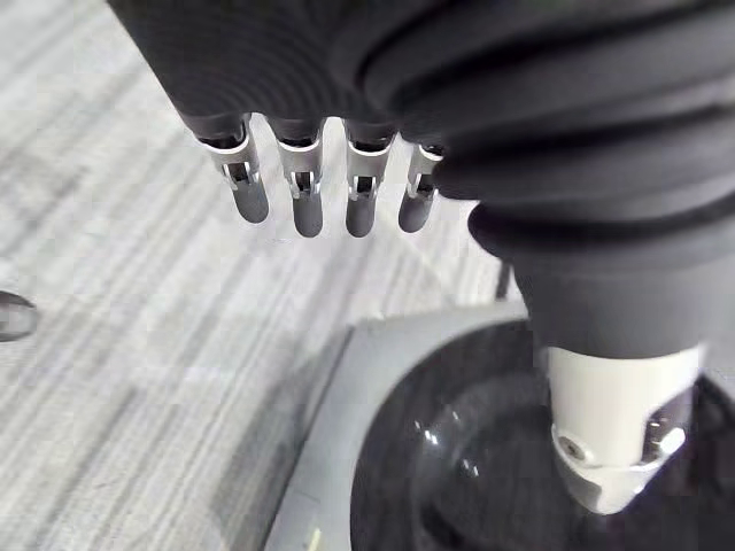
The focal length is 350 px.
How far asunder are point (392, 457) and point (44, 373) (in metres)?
0.493

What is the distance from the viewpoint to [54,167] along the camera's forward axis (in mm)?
491

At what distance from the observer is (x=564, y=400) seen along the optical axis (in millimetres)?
94

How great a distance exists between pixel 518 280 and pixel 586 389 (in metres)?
0.030

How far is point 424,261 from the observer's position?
1022 mm

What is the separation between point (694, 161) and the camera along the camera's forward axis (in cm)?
4.3

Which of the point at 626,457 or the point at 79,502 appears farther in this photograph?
the point at 79,502

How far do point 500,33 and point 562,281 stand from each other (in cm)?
4.0

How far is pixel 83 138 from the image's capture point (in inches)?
20.41

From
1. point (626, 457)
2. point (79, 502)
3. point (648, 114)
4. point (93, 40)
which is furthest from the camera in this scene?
point (93, 40)

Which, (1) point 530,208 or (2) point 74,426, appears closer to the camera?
(1) point 530,208

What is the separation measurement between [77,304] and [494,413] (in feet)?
2.025

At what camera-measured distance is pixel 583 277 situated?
5.8 centimetres

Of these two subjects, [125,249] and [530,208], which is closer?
[530,208]

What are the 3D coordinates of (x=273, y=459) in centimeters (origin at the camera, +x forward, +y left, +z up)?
(64.4, 18.9, -32.1)

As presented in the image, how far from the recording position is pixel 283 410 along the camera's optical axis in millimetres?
669

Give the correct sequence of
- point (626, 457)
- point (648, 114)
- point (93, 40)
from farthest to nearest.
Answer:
point (93, 40)
point (626, 457)
point (648, 114)

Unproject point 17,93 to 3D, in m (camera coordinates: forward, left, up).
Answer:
(0.472, 0.497, 0.268)

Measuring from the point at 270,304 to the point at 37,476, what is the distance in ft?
1.284

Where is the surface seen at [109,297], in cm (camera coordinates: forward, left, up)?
(51.4, 39.3, -1.7)

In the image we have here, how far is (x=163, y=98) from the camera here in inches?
23.63

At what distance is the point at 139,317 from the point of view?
1.758 ft

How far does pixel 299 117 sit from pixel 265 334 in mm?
638
